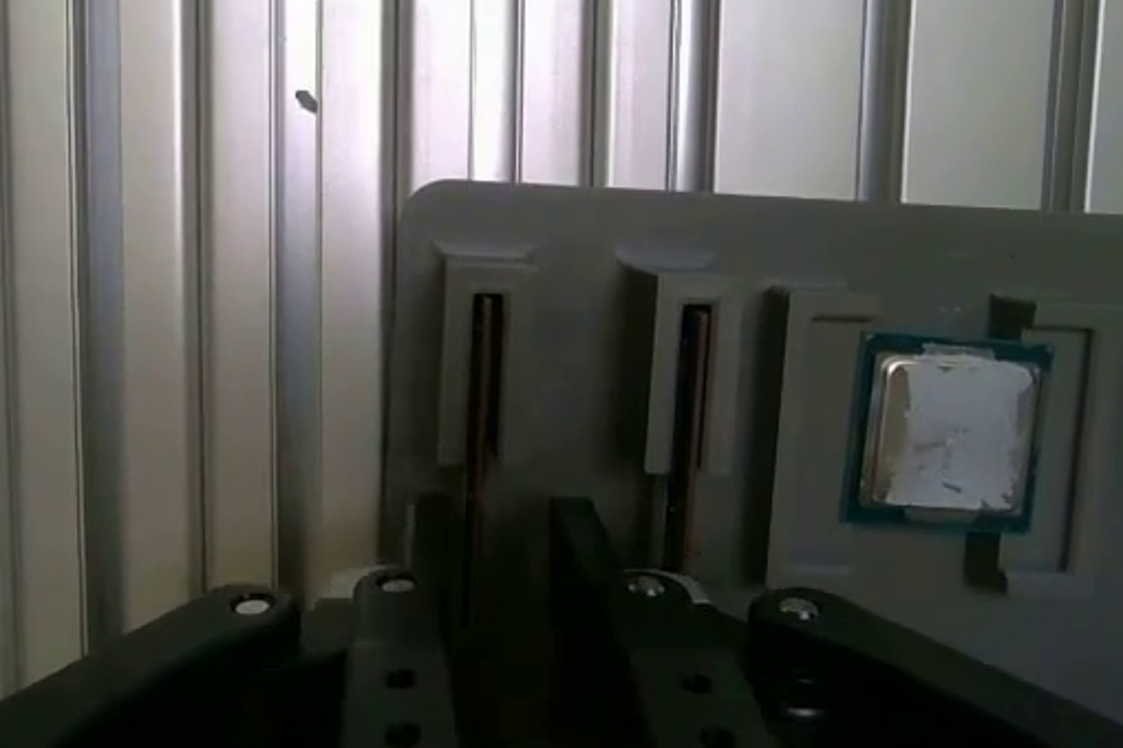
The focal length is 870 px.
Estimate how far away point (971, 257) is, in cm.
16.9
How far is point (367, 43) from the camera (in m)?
0.17
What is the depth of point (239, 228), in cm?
17.6
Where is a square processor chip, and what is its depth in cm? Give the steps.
Pixel: (949, 409)
Opposite edges: (939, 525), (956, 340)
Apparent size = sqrt((956 - 939)**2 + (525 - 340)**2) = 186 px
True size ~ 3.6 cm
Depth = focal length * true size / apparent size = 870 * 3.6 / 186 = 16.8 cm
